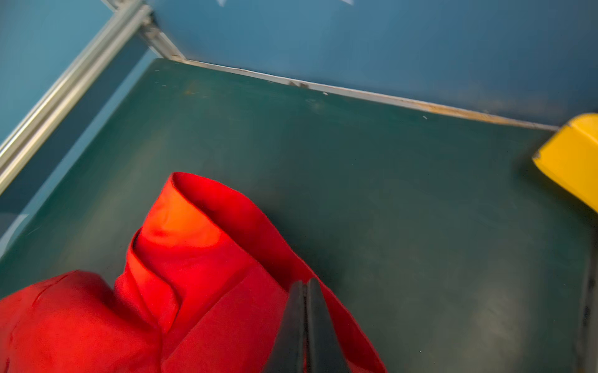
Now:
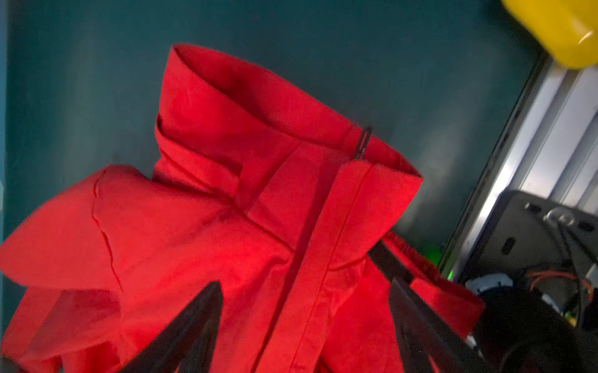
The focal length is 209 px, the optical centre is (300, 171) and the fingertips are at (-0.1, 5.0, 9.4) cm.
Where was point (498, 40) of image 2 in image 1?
[541, 199]
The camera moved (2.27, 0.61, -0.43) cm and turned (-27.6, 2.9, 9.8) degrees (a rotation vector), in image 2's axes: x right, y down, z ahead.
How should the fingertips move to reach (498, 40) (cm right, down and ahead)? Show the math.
Same point in image 1: (541, 199)
Lens distortion: small
With the camera's turn undone = (541, 199) rotated by (27.6, -2.9, -9.8) degrees = (533, 53)
Shift in x = 533 - 498 = 35 px
Pixels from centre = 533 - 300 = 233 px
Depth = (focal length * move right - pixels from centre * move ahead) / shift = (209 * 2.27 - 233 * (-0.43)) / 35 = (474.43 - (-100.19)) / 35 = 574.62 / 35 = 16.4 cm
Right of the camera ≈ 15.6 cm
Down from the camera ≈ -9.7 cm
Offset = (right, down, depth) - fingertips = (15.6, -9.7, 16.4) - (-0.1, 5.0, 9.4) = (15.7, -14.7, 7.0) cm
Is that point where the fingertips would close? no
